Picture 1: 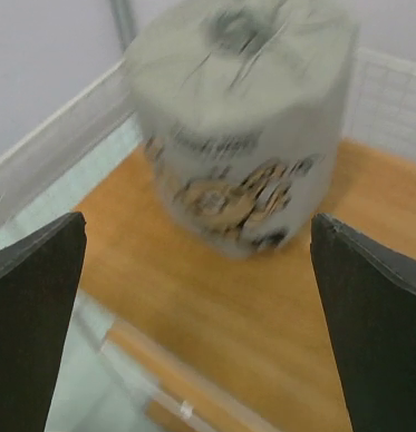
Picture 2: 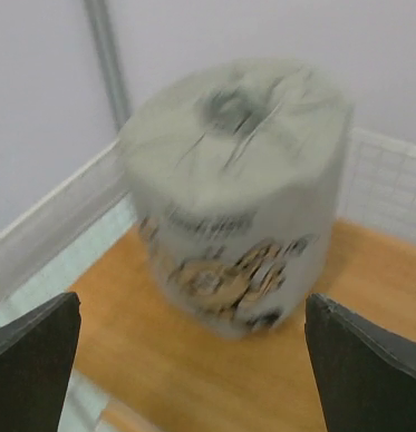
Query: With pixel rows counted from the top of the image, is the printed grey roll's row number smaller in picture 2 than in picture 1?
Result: no
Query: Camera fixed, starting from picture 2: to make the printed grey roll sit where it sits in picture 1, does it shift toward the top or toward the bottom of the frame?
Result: toward the top
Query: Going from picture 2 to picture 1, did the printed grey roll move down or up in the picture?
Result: up
